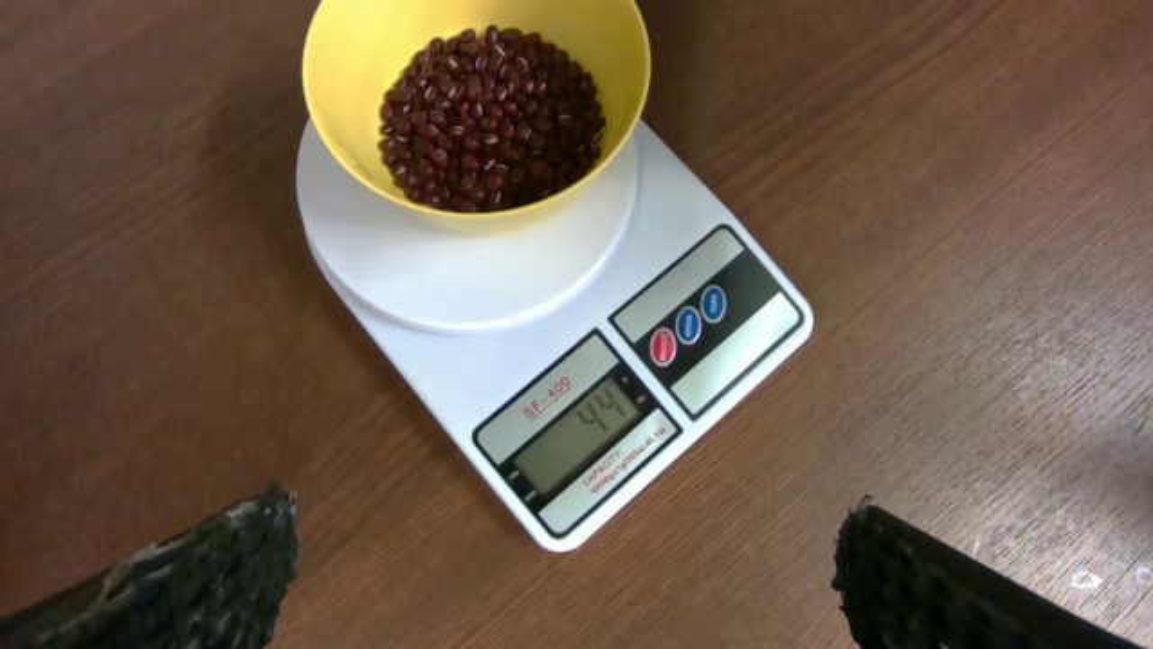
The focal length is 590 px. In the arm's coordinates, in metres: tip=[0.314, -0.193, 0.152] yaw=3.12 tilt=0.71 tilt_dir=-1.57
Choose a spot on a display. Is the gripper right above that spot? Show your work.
Display: at (590, 424)
Going straight down, the gripper lands at: (581, 499)
Error right in the image ≈ 0.003 m
Error up in the image ≈ 0.029 m
Image right, in the arm's axes = (cos(yaw), sin(yaw)) = (cos(3.12), sin(3.12)) = (-1.000, 0.022)
Image up, in the arm's axes = (-sin(yaw), cos(yaw)) = (-0.022, -1.000)
Move = error right × image right + error up × image up = 0.003 × (-1.000, 0.022) + 0.029 × (-0.022, -1.000) = (-0.004, -0.029) m
Goal = tip + move = (0.314, -0.193) + (-0.004, -0.029) = (0.310, -0.222) m
Length of the move = √((-0.004)² + (-0.029)²) = 0.029 m
Lined up (within 0.02 m)? 0.029 ≥ 0.02, so no
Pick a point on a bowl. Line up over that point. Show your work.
Bowl: at (366, 33)
Going straight down, the gripper lands at: (581, 499)
Error right in the image ≈ -0.083 m
Error up in the image ≈ 0.169 m
Image right, in the arm's axes = (cos(yaw), sin(yaw)) = (cos(3.12), sin(3.12)) = (-1.000, 0.022)
Image up, in the arm's axes = (-sin(yaw), cos(yaw)) = (-0.022, -1.000)
Move = error right × image right + error up × image up = -0.083 × (-1.000, 0.022) + 0.169 × (-0.022, -1.000) = (0.079, -0.171) m
Goal = tip + move = (0.314, -0.193) + (0.079, -0.171) = (0.393, -0.364) m
Length of the move = √(0.079² + (-0.171)²) = 0.188 m
Lined up already (within 0.02 m)? 0.188 ≥ 0.02, so no
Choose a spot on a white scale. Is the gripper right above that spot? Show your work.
White scale: at (579, 334)
Going straight down, the gripper lands at: (581, 499)
Error right in the image ≈ -0.001 m
Error up in the image ≈ 0.066 m
Image right, in the arm's axes = (cos(yaw), sin(yaw)) = (cos(3.12), sin(3.12)) = (-1.000, 0.022)
Image up, in the arm's axes = (-sin(yaw), cos(yaw)) = (-0.022, -1.000)
Move = error right × image right + error up × image up = -0.001 × (-1.000, 0.022) + 0.066 × (-0.022, -1.000) = (0.000, -0.066) m
Goal = tip + move = (0.314, -0.193) + (0.000, -0.066) = (0.314, -0.259) m
Length of the move = √(0.000² + (-0.066)²) = 0.066 m
Lined up (within 0.02 m)? 0.066 ≥ 0.02, so no
